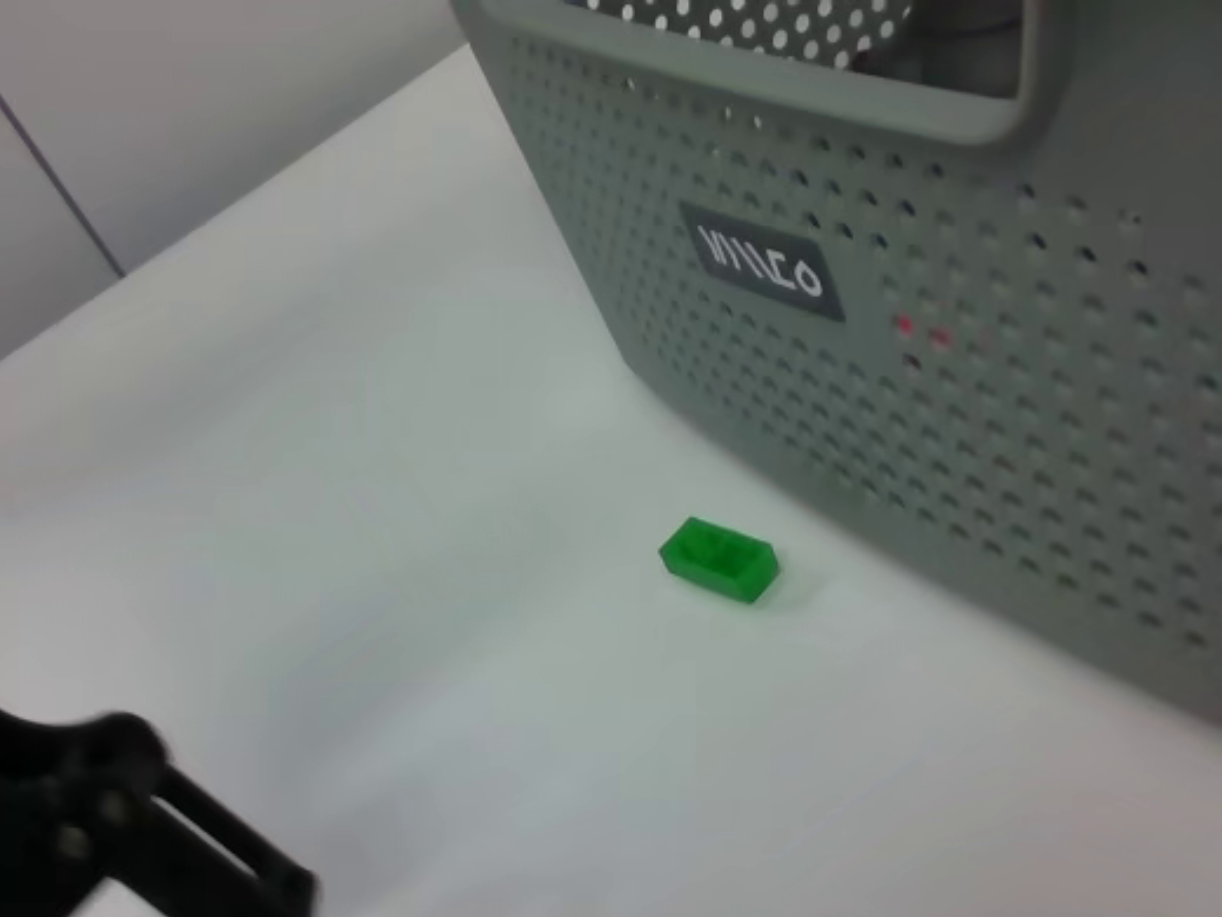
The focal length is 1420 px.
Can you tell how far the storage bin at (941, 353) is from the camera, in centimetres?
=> Maybe 28.7 centimetres.
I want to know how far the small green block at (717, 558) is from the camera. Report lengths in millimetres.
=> Depth: 395 millimetres.
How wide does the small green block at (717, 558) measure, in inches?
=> The small green block at (717, 558): about 0.7 inches.
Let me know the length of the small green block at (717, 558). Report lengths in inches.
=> 1.3 inches.
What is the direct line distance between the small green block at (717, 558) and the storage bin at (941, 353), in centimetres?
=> About 11.9 centimetres apart.
